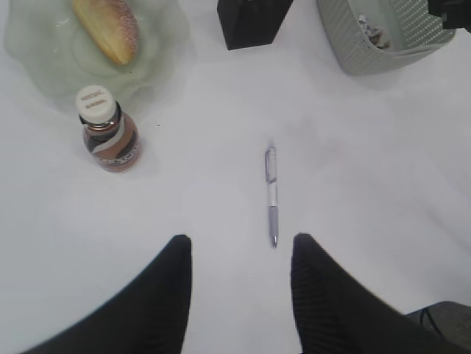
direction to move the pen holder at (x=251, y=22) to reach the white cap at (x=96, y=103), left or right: left
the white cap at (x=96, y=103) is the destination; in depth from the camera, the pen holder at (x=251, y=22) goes closer
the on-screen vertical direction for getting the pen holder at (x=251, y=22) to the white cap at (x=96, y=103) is down
